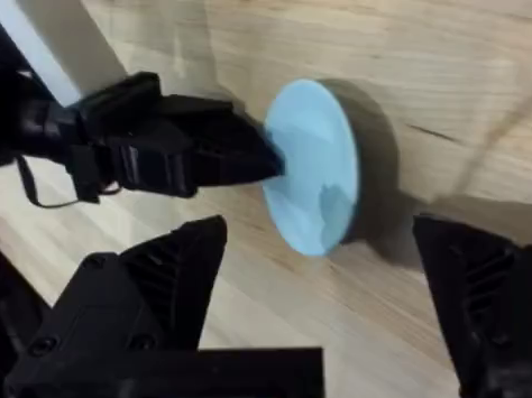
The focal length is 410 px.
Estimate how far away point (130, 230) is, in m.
0.473
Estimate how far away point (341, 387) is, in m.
0.313
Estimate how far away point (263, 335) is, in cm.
36.0
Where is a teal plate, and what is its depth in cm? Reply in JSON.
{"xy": [313, 194], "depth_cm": 27.6}
